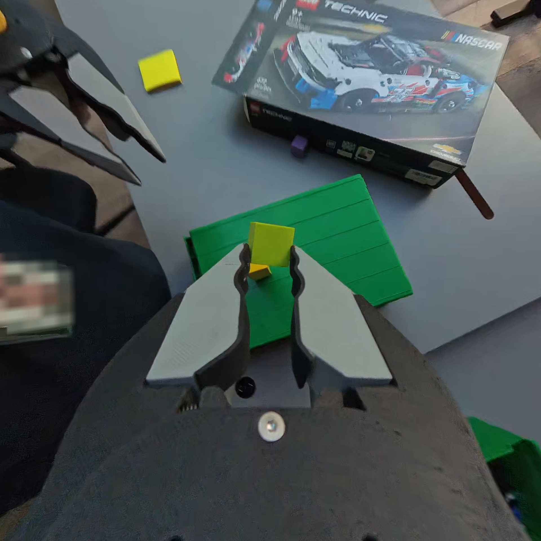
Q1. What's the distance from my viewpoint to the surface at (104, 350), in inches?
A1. 11 in

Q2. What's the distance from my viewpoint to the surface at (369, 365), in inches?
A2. 3 in

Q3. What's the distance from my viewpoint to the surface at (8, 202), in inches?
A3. 32 in

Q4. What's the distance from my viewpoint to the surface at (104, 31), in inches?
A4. 21 in

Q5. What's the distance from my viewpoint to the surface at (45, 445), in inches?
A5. 8 in

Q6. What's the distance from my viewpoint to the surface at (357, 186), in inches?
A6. 13 in

